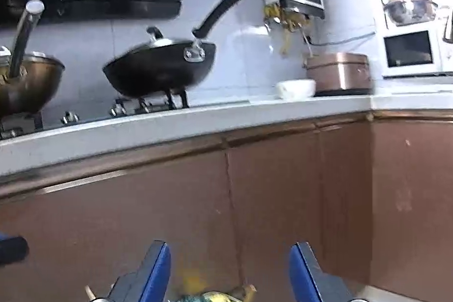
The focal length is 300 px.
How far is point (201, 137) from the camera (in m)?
0.535
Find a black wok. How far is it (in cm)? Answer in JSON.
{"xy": [164, 65], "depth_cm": 68.1}
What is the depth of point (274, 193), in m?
0.662
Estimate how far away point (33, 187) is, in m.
0.367
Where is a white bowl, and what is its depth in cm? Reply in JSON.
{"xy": [289, 89], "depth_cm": 124.6}
